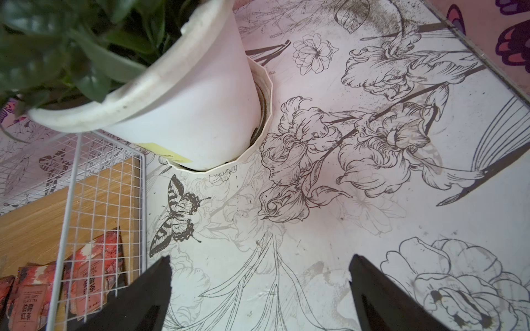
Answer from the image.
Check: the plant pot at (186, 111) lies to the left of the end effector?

Yes

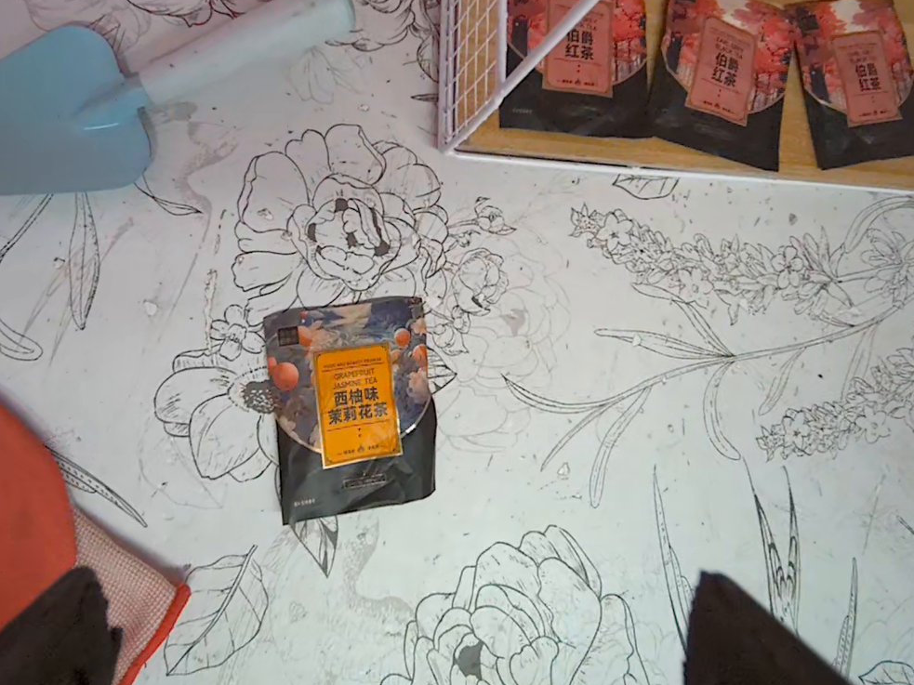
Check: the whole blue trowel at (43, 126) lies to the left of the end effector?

Yes

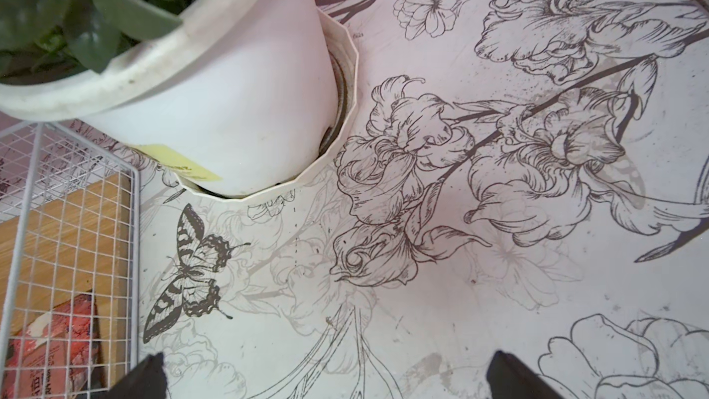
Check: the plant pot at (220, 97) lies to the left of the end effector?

Yes

